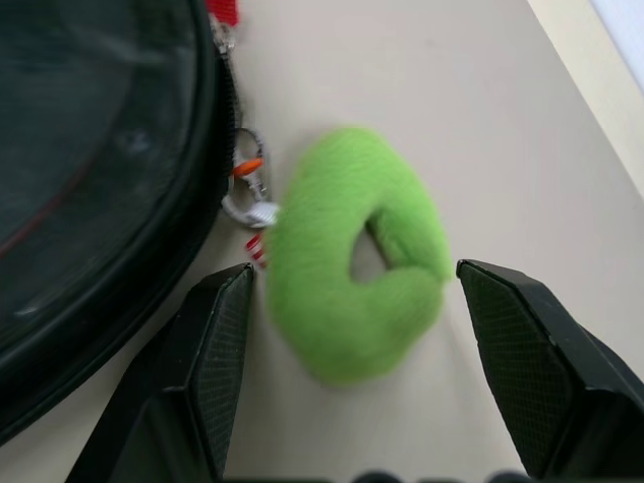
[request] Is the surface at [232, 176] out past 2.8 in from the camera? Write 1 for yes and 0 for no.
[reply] 1
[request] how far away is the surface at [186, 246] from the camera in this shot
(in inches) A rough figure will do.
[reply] Roughly 3 in
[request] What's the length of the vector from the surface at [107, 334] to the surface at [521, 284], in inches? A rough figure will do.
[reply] Roughly 3 in
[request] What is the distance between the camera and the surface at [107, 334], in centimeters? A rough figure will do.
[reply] Roughly 7 cm
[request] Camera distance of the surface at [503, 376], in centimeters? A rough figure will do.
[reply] Roughly 8 cm
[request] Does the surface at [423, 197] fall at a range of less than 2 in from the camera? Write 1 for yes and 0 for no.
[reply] 0
